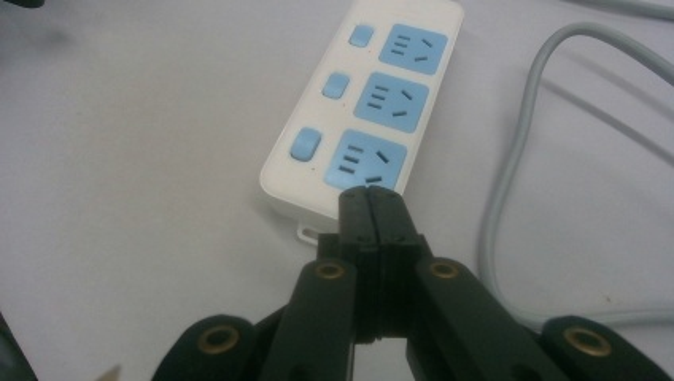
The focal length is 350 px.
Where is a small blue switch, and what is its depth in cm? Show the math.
Position in the image: (307, 143)
Endpoints: (297, 160), (313, 128)
Size in the image = √((313 − 297)² + (160 − 128)²) = 36 px
Physical size ≈ 1.9 cm
Depth = focal length × physical size / size in the image = 350 × 1.9 / 36 = 18.5 cm
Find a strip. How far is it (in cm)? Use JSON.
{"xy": [361, 103], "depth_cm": 18.7}
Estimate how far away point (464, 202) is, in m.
0.193
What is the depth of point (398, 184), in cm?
16.7
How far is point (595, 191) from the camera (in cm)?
19.5
